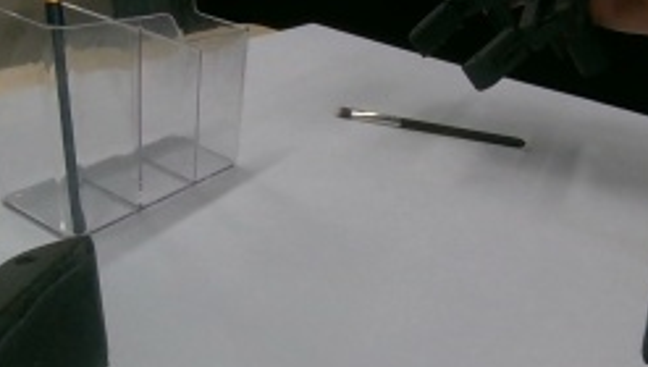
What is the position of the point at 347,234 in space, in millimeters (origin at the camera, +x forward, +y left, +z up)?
(309, -13, -28)

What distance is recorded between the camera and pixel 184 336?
0.731ft

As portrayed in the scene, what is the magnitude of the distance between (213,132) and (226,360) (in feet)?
0.496

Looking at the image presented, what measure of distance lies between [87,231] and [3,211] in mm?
48

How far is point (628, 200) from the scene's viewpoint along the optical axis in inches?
15.84

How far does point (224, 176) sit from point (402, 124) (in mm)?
176

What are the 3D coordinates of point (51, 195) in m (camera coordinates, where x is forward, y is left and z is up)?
(0.261, 0.126, -0.006)

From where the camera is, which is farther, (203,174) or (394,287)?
(203,174)

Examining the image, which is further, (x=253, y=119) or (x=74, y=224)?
(x=253, y=119)

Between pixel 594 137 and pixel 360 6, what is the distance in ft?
2.803

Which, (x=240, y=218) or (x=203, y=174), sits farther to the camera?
(x=203, y=174)

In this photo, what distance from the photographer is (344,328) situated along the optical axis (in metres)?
0.241

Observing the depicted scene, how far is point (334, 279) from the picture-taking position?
272 mm

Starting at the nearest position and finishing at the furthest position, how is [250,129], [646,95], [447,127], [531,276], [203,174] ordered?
[531,276], [203,174], [250,129], [447,127], [646,95]

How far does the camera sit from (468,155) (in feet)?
1.421

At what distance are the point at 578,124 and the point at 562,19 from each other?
0.203 meters

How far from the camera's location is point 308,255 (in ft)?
0.940

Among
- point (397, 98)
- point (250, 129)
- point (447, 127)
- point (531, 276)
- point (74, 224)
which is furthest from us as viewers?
point (397, 98)

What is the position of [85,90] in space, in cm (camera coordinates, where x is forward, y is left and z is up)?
(24.0, 10.0, 3.9)

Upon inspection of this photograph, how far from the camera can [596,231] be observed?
35.7cm

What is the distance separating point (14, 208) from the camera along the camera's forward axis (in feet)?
0.922

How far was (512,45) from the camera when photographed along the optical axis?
1.208ft

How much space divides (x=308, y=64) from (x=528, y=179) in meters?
0.262
